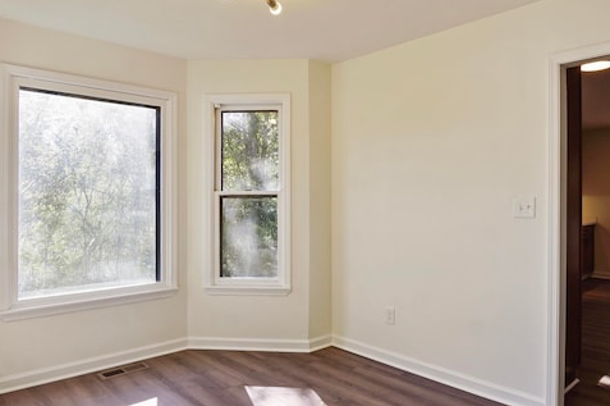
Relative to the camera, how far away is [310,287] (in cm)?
377

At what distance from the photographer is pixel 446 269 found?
121 inches

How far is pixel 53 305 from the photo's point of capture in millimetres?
3152

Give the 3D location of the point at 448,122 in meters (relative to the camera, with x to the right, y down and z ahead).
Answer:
(1.03, -0.57, 3.05)

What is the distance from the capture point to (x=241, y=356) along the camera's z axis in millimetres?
3593

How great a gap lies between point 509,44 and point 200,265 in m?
2.93

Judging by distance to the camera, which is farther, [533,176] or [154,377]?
[154,377]

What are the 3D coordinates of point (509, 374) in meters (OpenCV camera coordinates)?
(1.32, 1.10, 2.71)

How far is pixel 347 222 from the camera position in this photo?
3.81 meters

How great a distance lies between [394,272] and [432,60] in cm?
163

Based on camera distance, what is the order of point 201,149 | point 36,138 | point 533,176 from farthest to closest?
point 201,149, point 36,138, point 533,176

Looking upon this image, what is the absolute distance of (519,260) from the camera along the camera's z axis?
2.68 metres

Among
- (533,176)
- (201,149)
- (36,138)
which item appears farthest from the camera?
(201,149)

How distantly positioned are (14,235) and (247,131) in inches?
75.3

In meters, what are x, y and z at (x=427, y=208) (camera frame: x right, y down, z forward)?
(0.92, 0.04, 3.18)

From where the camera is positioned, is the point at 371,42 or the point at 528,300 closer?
the point at 528,300

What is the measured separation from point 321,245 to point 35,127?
2376 mm

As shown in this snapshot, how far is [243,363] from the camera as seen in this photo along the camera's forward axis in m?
3.45

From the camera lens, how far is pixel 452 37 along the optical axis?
3.03 m

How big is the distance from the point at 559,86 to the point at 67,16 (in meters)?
3.14

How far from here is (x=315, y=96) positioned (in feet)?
12.5

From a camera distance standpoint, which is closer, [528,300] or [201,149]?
[528,300]

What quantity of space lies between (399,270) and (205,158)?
191 centimetres
